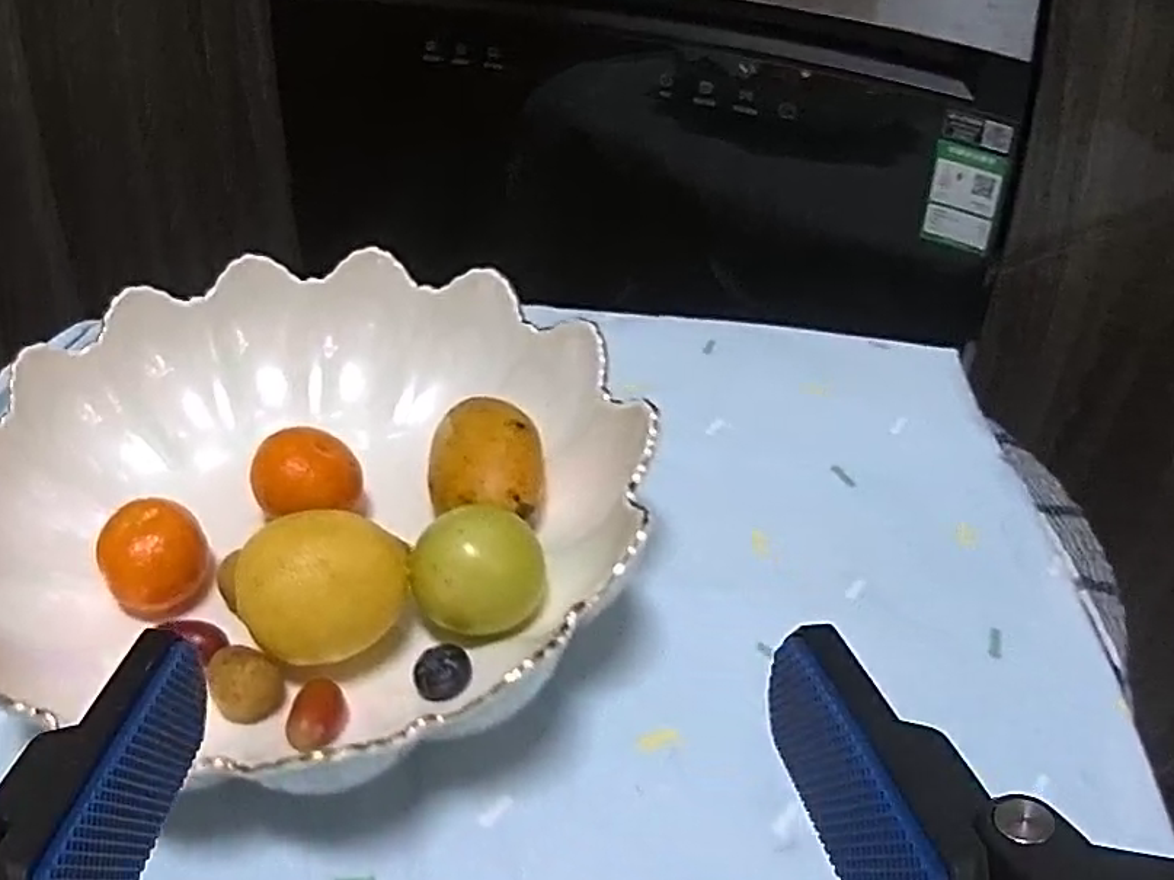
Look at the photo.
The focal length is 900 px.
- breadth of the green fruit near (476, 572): 4.7 centimeters
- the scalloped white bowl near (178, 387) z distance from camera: 40.8 centimeters
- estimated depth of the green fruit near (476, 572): 30.2 centimeters
